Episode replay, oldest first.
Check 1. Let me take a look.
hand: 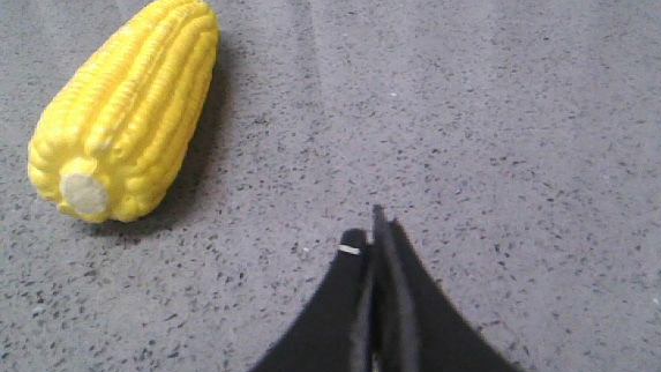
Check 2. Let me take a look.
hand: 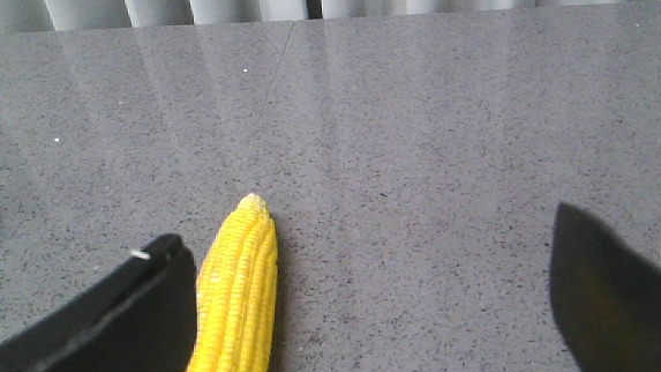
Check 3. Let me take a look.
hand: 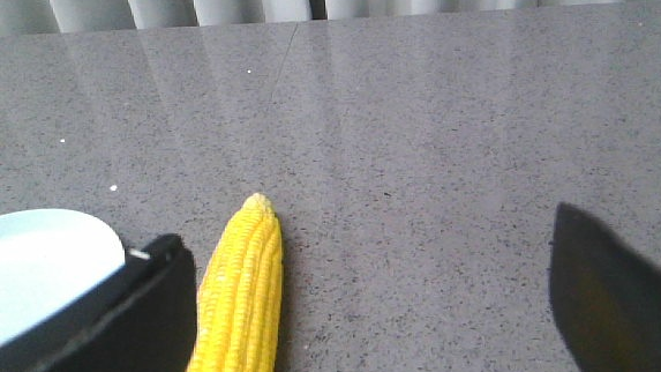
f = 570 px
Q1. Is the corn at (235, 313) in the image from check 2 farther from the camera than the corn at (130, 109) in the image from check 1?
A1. yep

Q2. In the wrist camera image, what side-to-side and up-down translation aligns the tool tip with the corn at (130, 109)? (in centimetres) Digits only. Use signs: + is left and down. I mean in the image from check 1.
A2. +8.7, -0.1

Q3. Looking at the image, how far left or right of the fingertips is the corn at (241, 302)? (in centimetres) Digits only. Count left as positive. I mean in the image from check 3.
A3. +7.2

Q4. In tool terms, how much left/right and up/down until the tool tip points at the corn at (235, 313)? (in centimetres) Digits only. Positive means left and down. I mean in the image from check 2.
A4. +7.3, +13.6

